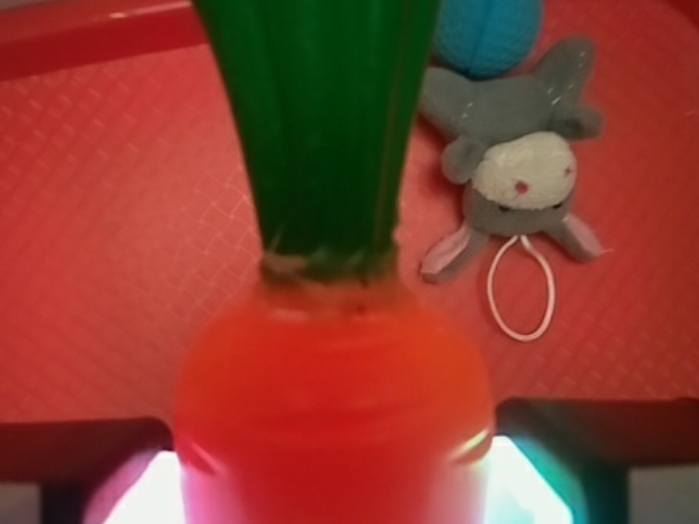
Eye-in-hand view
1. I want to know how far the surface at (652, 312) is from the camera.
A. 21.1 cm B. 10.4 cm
A.
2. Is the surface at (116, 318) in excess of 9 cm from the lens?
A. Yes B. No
A.
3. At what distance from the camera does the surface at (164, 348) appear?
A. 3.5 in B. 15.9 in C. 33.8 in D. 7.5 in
D.
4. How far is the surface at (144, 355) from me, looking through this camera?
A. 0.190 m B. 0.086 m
A.
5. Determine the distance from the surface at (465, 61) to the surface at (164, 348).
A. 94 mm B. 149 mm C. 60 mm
B.
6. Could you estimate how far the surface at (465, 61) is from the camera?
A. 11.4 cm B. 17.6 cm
B.
